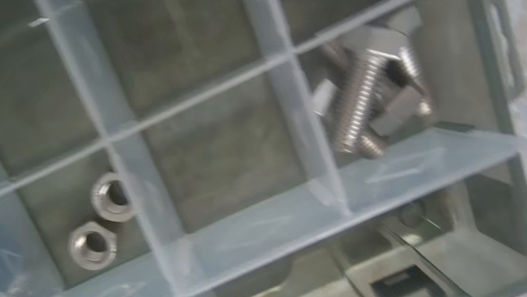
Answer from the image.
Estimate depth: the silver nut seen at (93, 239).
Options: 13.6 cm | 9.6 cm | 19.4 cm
19.4 cm
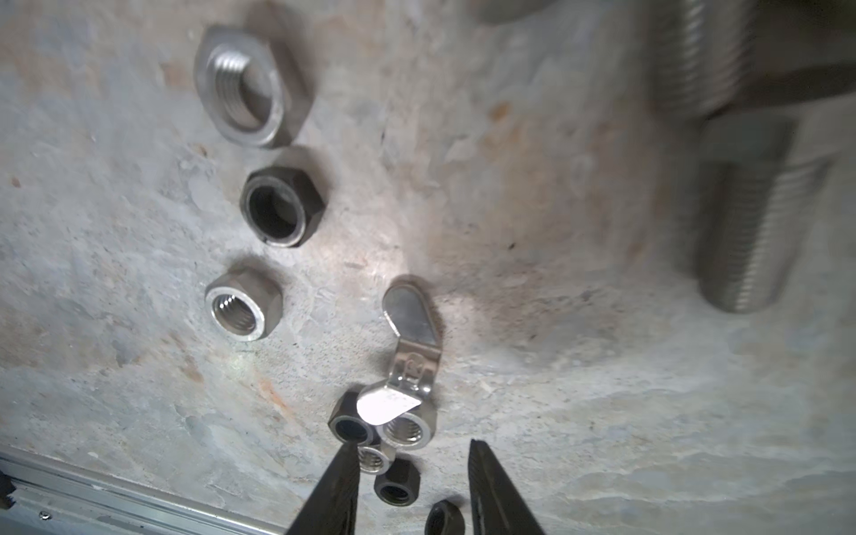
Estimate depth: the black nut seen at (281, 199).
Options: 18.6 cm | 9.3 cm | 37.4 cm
9.3 cm
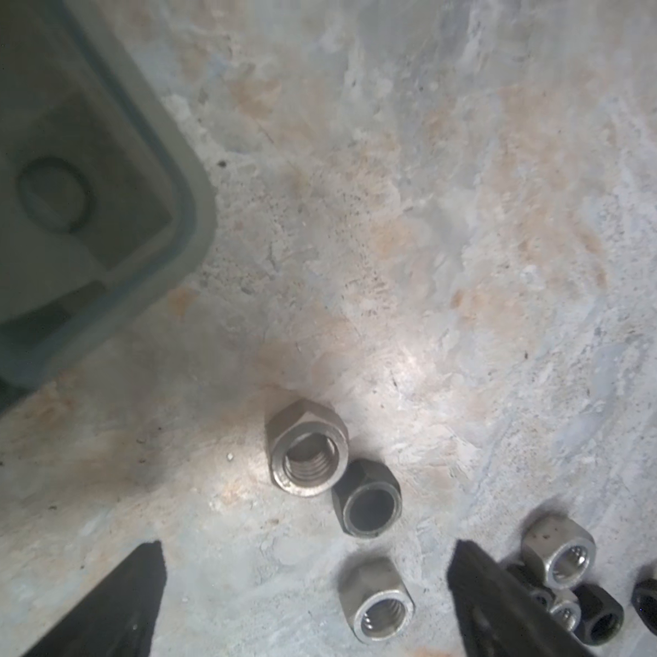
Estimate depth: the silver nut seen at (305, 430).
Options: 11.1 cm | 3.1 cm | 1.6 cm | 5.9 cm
11.1 cm
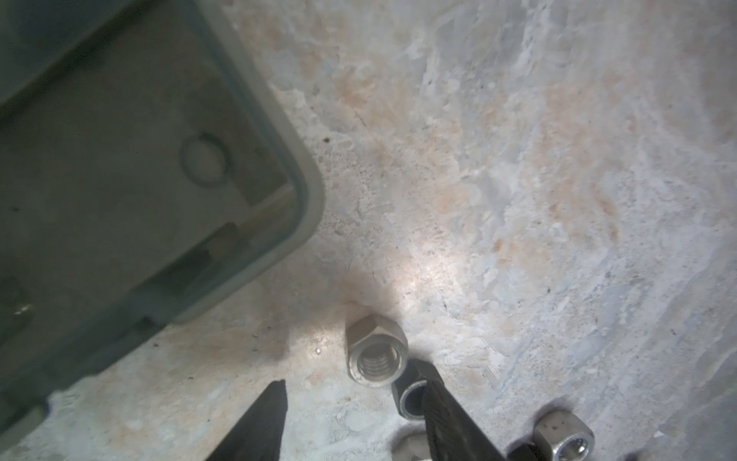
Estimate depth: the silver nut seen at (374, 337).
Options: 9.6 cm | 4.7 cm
9.6 cm
